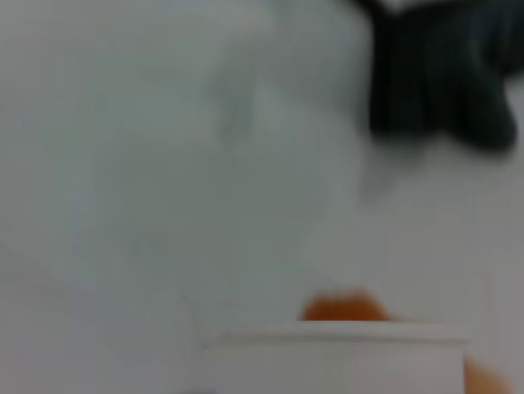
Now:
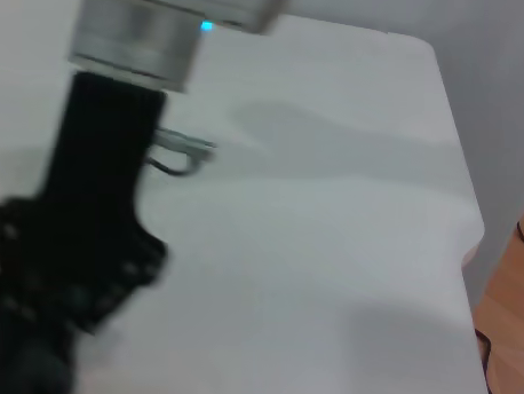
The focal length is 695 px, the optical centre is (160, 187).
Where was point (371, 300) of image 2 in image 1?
out of view
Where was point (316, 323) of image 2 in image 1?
out of view
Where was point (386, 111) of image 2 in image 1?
out of view
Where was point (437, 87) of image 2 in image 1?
out of view
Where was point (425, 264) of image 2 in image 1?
out of view
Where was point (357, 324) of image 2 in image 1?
out of view
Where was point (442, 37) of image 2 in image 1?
out of view
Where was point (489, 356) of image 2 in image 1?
out of view
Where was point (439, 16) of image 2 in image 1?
out of view
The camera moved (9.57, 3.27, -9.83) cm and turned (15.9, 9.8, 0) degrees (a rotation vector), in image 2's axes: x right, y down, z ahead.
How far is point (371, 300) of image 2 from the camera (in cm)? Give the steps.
In image 1: out of view, so can't triangulate
Depth ≈ 43.8 cm
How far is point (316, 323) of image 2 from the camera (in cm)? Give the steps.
In image 1: out of view, so can't triangulate
Depth ≈ 41.6 cm
